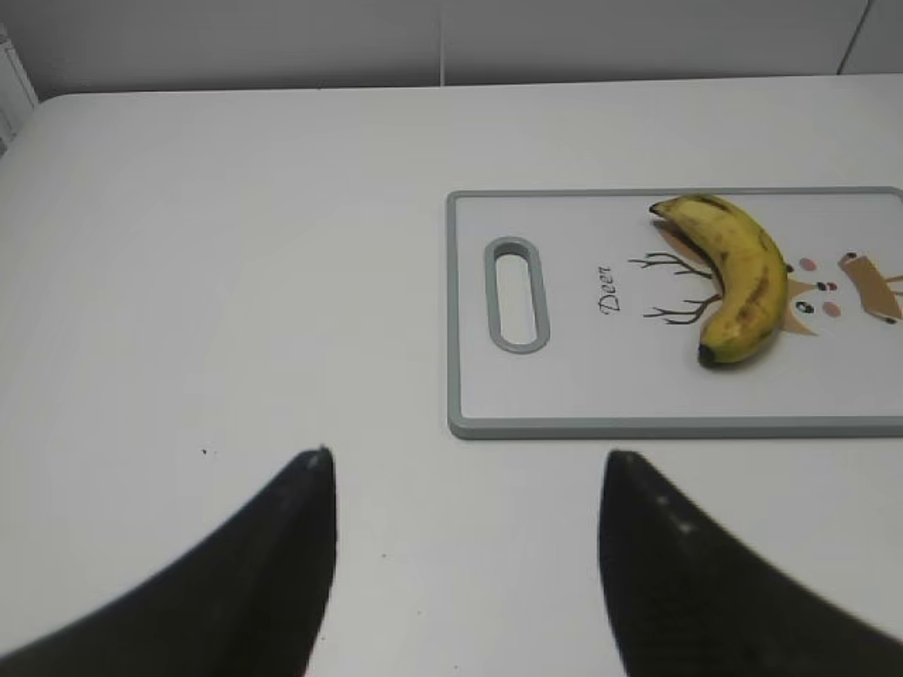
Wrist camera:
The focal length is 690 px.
Prompt: Is the gripper going to be short of the banana even after moving 800 mm in the direction it points?
[a] Yes [b] No
Response: b

Prompt: How far to the left or right of where the gripper is pointing is the banana?
[a] left 183 mm [b] right 183 mm
Response: b

